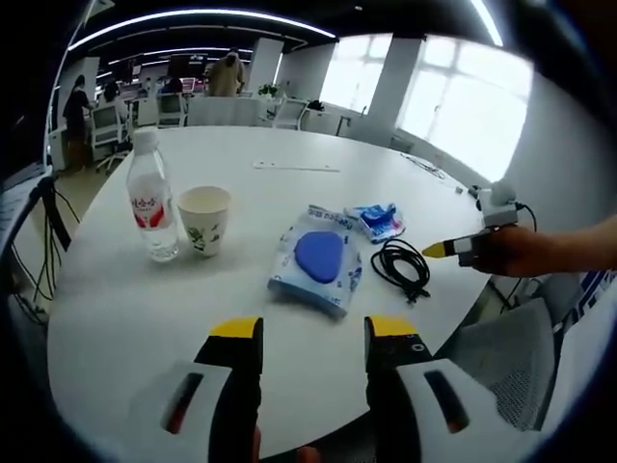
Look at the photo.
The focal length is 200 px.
1. Who is nearer to the camera, the spot at pixel (254, 110) or the spot at pixel (347, 311)?
the spot at pixel (347, 311)
2. Pick the nearer of the spot at pixel (183, 330) and the spot at pixel (477, 325).
the spot at pixel (183, 330)
3. depth of the spot at pixel (238, 87)
A rough figure will do.
212 centimetres
4. The spot at pixel (228, 297) is how far from the camera? A rough figure will do.
22 centimetres
